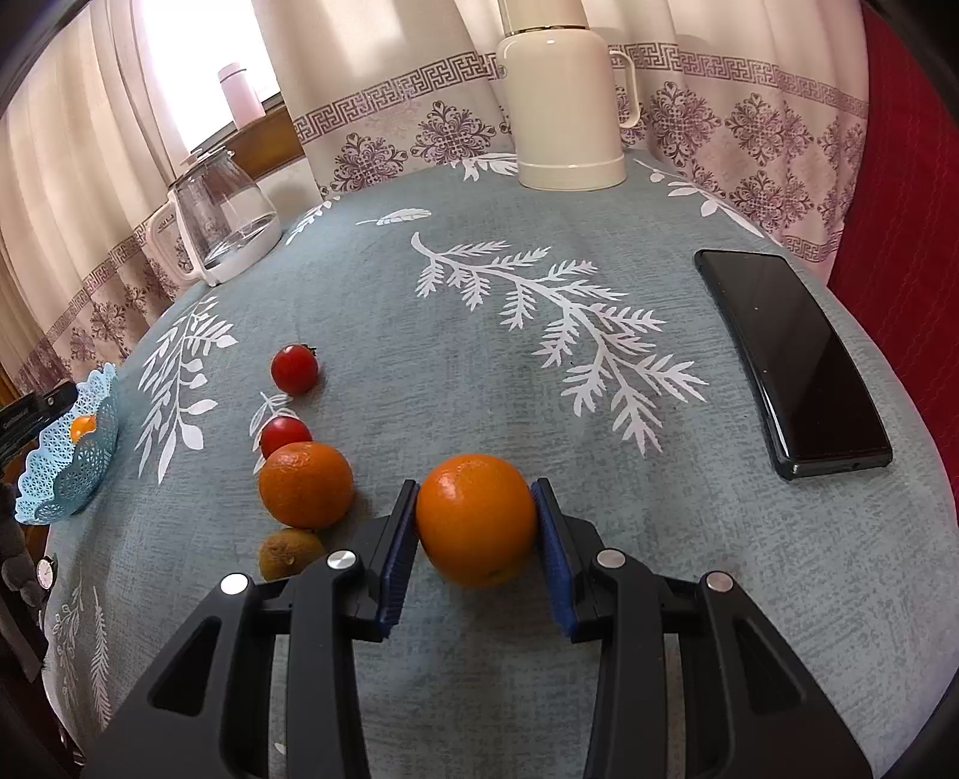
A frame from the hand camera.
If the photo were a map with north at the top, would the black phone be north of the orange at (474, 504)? yes
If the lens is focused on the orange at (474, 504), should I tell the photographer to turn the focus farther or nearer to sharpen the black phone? farther
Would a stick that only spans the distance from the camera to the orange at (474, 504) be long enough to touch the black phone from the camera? no
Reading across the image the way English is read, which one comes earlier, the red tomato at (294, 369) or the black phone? the red tomato
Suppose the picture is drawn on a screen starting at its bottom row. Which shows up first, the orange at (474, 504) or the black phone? the orange
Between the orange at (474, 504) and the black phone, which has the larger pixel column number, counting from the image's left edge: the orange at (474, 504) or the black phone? the black phone
